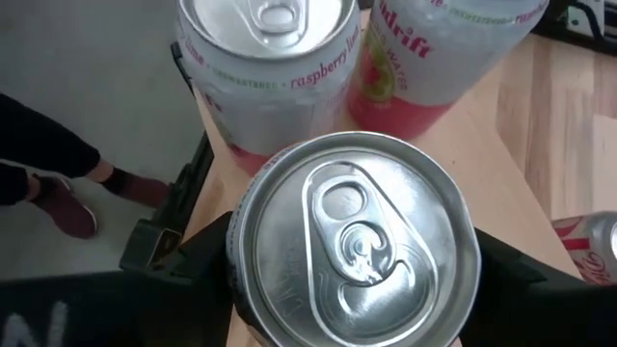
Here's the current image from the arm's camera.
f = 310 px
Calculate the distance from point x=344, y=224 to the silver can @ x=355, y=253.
~0.3 inches
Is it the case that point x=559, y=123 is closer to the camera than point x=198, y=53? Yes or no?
No
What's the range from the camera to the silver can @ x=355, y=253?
~2.9 inches
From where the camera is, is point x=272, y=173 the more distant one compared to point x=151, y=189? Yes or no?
No
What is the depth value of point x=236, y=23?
~3.4 inches
